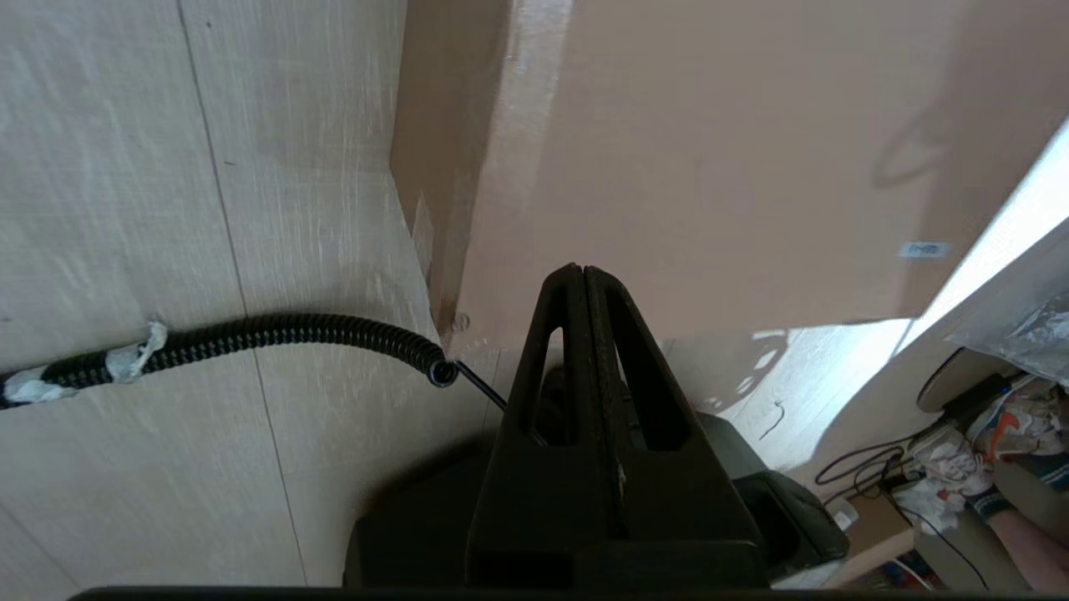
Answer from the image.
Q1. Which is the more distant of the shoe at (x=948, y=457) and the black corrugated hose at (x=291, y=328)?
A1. The shoe.

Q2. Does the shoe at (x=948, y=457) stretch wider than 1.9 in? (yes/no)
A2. Yes.

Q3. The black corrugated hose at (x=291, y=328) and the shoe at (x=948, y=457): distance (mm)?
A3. 1264 mm.

